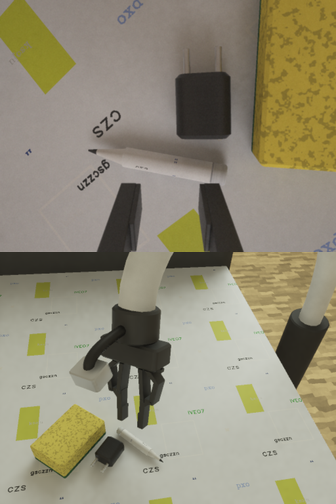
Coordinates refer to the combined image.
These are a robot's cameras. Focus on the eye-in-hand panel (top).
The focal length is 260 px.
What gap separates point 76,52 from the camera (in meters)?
0.185

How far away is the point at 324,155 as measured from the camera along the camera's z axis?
0.124 m

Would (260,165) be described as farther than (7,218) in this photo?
No

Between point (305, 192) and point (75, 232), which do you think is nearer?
point (305, 192)

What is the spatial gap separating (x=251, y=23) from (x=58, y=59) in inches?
5.30

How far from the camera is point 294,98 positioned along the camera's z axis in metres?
0.125

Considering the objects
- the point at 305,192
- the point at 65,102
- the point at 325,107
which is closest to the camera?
the point at 325,107

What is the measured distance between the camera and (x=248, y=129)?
0.166m

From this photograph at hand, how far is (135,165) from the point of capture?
16.9 cm

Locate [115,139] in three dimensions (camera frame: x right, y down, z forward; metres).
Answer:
(-0.038, 0.010, 0.184)

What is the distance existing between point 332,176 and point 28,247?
0.744 feet

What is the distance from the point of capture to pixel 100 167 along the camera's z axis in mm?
188

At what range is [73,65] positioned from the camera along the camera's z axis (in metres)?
0.186

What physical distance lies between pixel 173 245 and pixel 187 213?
0.086ft

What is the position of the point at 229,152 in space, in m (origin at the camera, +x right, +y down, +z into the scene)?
(0.040, 0.017, 0.169)

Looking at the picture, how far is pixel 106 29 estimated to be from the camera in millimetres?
179

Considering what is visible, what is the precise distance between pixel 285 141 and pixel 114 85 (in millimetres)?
116
